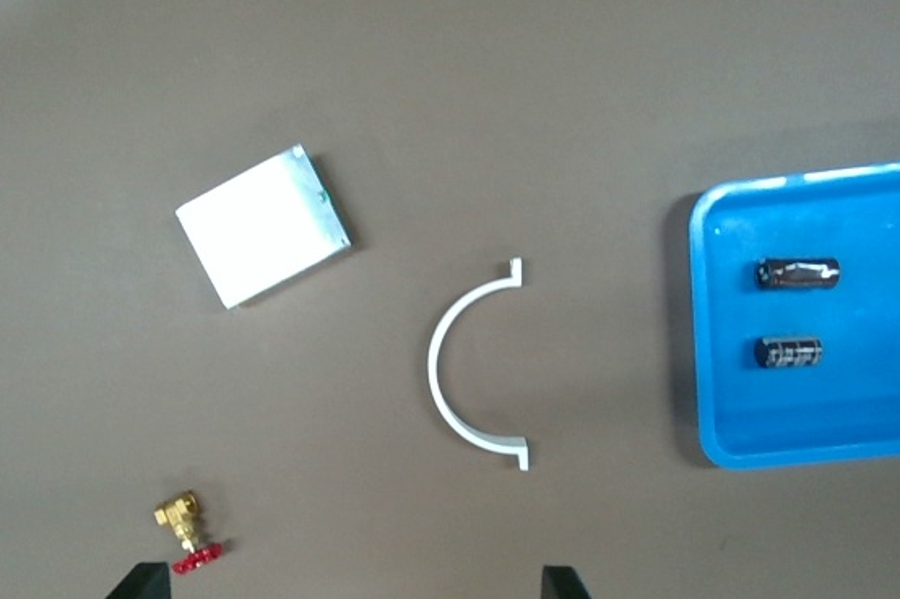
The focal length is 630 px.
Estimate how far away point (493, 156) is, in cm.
58.6
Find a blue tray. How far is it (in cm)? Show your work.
Location: (842, 408)
Edge pixels: (797, 174), (812, 461)
Size in the image = √((812 - 797)² + (461 - 174)²) = 287 px
Physical size ≈ 26.1 cm
Depth = focal length × physical size / size in the image = 630 × 26.1 / 287 = 57.3 cm
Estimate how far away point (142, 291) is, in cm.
61.8
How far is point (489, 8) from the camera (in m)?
0.569
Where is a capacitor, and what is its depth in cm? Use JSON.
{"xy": [774, 351], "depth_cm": 57.3}
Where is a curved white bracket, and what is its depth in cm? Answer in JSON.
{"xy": [510, 445], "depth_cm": 59.9}
